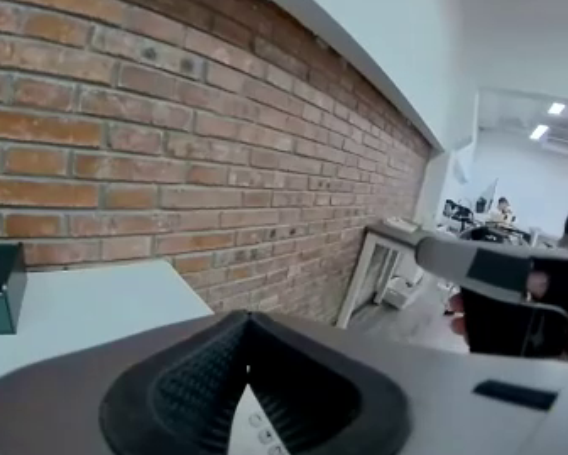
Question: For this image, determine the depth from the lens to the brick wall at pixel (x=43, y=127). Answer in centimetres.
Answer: Depth: 29.5 centimetres.

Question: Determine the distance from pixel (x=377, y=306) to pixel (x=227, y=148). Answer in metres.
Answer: Somewhere around 2.028 metres.

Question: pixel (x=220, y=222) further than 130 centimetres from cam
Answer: No

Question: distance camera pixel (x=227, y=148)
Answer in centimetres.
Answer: Estimated at 60.0 centimetres.

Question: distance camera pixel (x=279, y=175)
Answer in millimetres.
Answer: Close to 784 millimetres.

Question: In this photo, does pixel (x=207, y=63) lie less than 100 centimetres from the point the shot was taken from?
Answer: Yes

